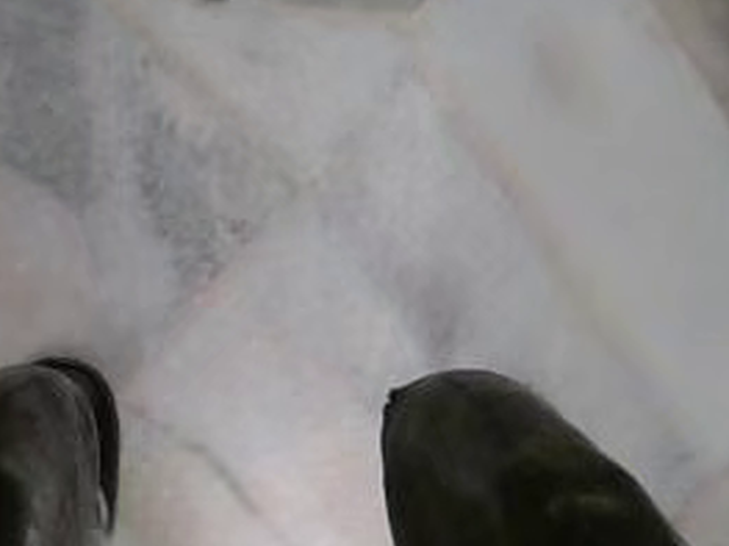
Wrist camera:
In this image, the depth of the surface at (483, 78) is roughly sixty-six centimetres.
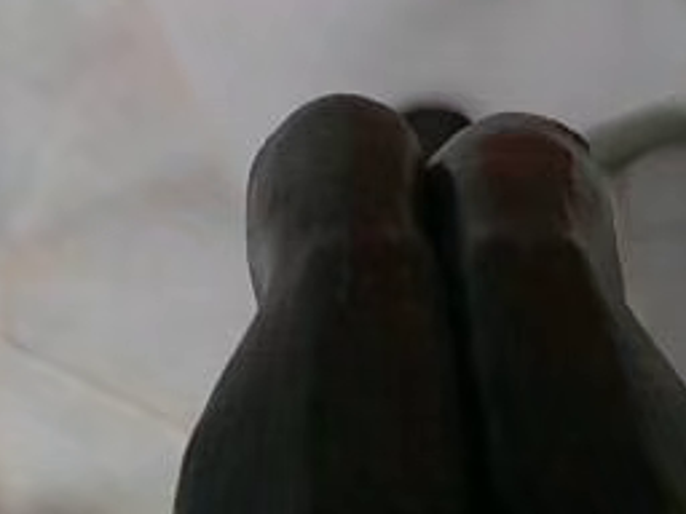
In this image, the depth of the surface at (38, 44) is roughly sixty-three centimetres.
